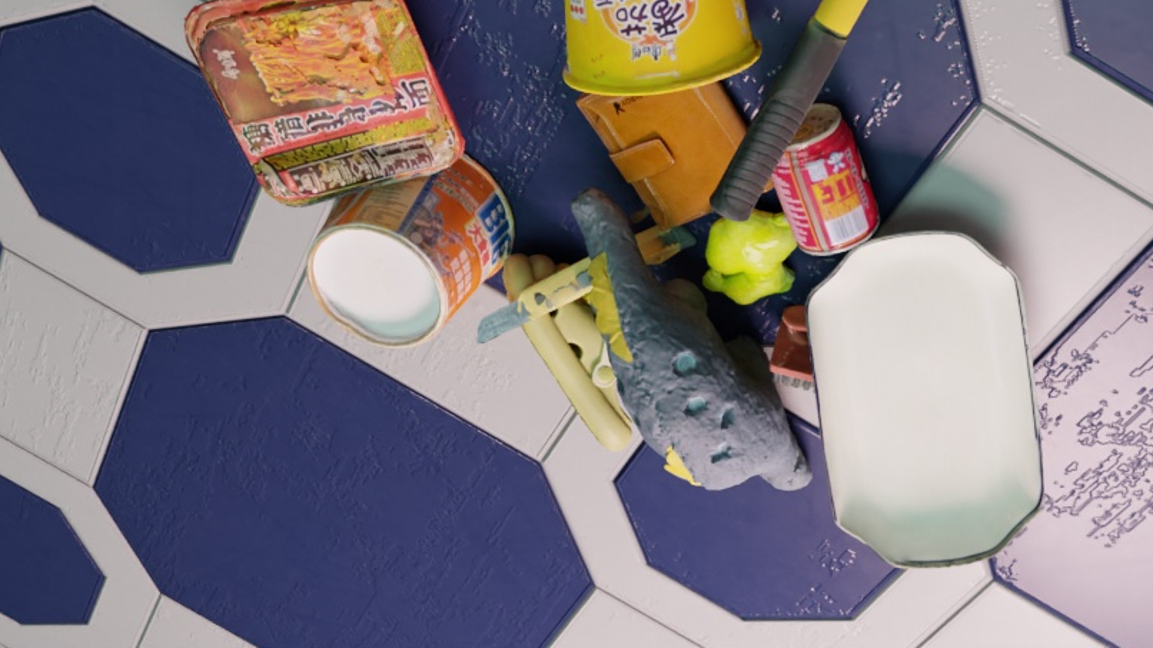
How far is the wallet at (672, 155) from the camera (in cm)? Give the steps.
Opposite edges: (585, 119), (743, 119)
Physical span across the view ≈ 12.0 cm
Span in the image = 743 - 585 = 158 px
Focal length ≈ 1310 px
Distance = focal length * physical span / span in the image = 1310 * 12.0 / 158 = 99.5 cm
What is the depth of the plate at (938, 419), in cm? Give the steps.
Opposite edges: (906, 234), (946, 566)
Physical span across the view ≈ 25.2 cm
Span in the image = sqrt((946 - 906)^2 + (566 - 234)^2) = 334 px
Distance = focal length * physical span / span in the image = 1310 * 25.2 / 334 = 98.8 cm
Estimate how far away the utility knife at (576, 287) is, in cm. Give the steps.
Opposite edges: (477, 327), (688, 231)
Physical span across the view ≈ 18.3 cm
Span in the image = sqrt((688 - 477)^2 + (327 - 231)^2) = 232 px
Distance = focal length * physical span / span in the image = 1310 * 18.3 / 232 = 103.3 cm
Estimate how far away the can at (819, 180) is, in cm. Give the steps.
Opposite edges: (808, 111), (854, 246)
Physical span across the view ≈ 10.4 cm
Span in the image = sqrt((854 - 808)^2 + (246 - 111)^2) = 143 px
Distance = focal length * physical span / span in the image = 1310 * 10.4 / 143 = 95.3 cm
